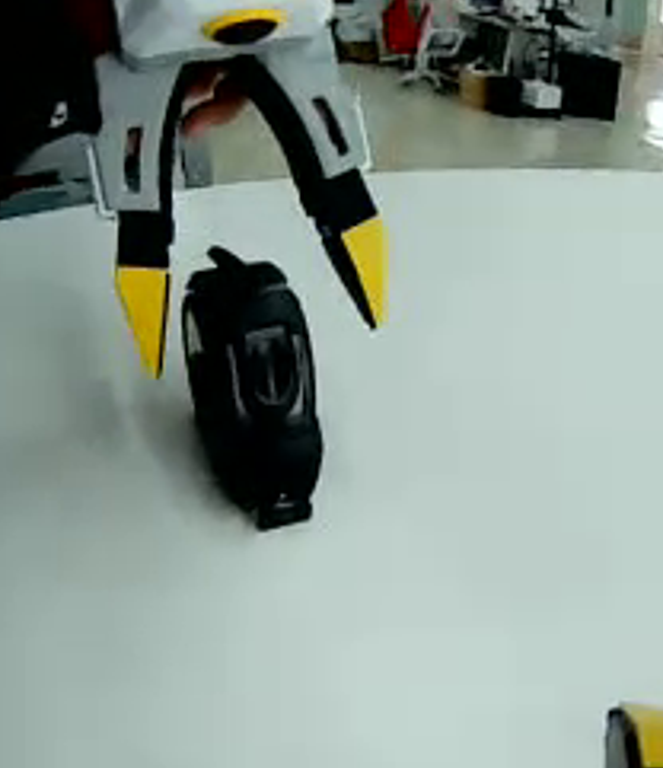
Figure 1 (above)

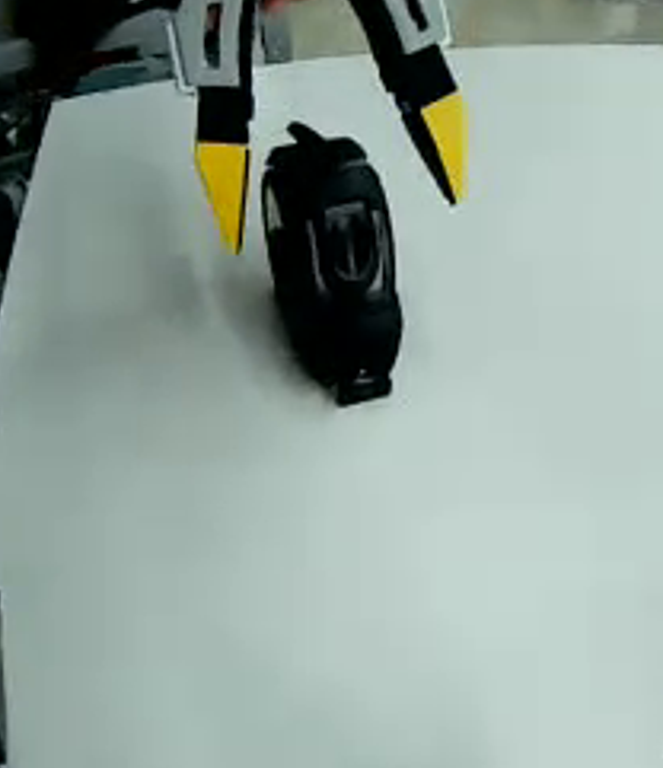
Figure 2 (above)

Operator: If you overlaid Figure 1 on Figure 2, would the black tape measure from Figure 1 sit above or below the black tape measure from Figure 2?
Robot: Below
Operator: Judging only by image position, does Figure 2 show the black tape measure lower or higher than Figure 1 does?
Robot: Higher
